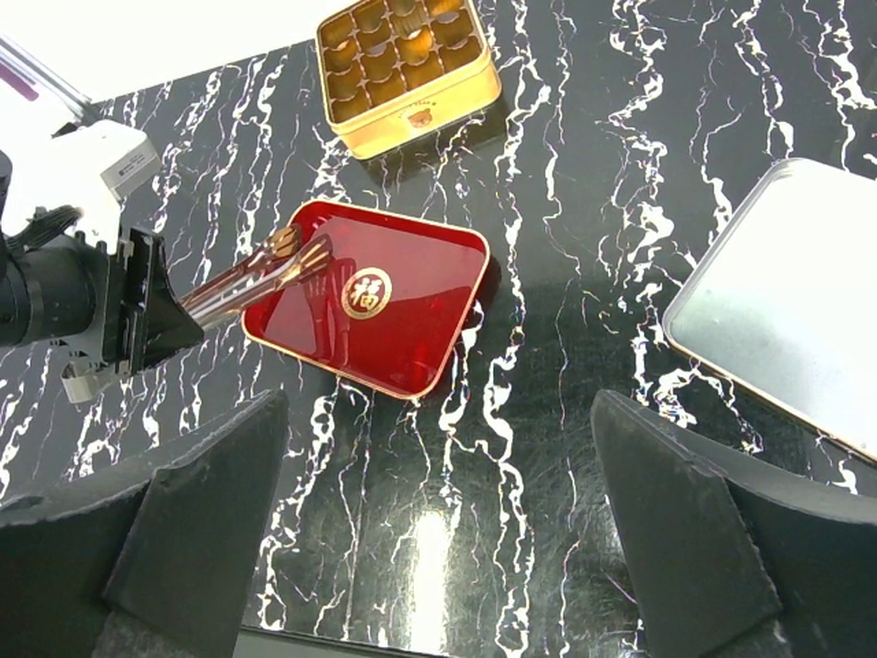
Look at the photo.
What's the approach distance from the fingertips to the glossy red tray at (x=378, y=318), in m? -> 0.267 meters
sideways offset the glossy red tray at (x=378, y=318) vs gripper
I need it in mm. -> 60 millimeters to the left
